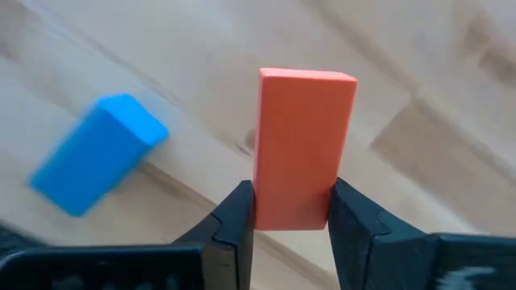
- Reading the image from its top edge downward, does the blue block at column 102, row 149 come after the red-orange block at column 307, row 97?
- Yes.
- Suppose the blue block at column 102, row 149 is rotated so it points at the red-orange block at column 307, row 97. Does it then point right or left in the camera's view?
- Right.
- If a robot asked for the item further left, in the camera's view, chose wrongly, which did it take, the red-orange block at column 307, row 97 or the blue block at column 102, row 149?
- The red-orange block.
